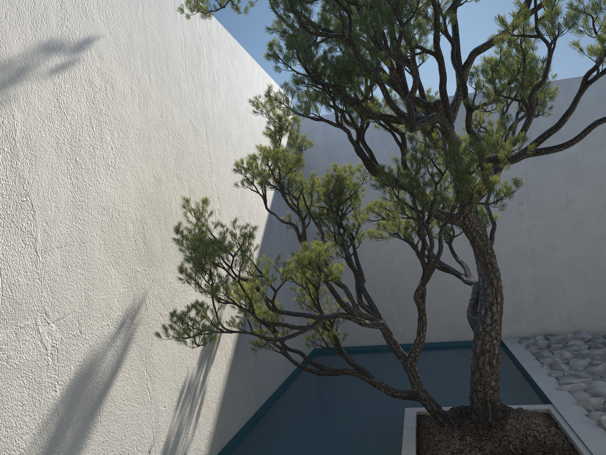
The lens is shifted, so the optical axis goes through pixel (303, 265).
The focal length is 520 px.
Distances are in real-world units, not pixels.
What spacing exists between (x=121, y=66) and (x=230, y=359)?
6.51 feet

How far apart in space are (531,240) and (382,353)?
206cm

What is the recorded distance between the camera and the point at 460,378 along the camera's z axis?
15.2 feet

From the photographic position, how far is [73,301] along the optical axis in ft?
6.75

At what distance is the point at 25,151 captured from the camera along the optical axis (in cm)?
187

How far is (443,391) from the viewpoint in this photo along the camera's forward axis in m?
4.28

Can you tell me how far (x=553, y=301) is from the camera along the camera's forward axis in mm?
5734

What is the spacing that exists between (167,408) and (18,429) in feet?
3.38

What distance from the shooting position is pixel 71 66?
85.4 inches

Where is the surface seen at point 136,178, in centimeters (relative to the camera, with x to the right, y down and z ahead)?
(-83, -43, 260)

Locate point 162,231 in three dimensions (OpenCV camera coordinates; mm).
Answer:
(-757, -184, 2820)

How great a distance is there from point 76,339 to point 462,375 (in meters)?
3.61

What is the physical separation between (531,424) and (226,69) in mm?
3279

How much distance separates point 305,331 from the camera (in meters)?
2.80

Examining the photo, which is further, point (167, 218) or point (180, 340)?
point (167, 218)

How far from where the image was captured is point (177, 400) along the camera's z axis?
2830 mm

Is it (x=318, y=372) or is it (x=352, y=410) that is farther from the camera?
(x=352, y=410)

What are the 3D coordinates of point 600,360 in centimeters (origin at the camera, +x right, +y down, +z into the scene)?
(261, 83, 458)

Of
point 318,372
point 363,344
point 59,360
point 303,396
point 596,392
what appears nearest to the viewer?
point 59,360

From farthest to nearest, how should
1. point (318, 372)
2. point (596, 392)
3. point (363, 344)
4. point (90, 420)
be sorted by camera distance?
point (363, 344) → point (596, 392) → point (318, 372) → point (90, 420)

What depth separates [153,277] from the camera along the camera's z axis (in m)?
2.69

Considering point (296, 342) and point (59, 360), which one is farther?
point (296, 342)

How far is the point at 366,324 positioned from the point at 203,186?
54.6 inches
